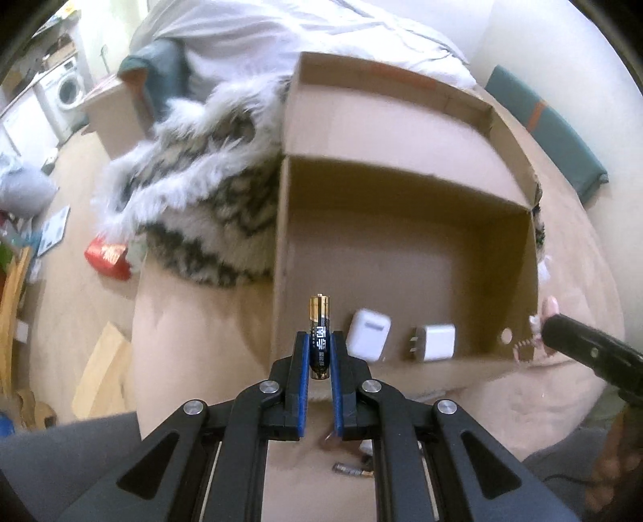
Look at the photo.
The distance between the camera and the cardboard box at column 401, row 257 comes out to 28.1 cm.
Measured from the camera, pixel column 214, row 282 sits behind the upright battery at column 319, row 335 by 15.5 cm.
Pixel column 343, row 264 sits 27.3 cm from the camera.
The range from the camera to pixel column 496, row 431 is 22.0 cm.
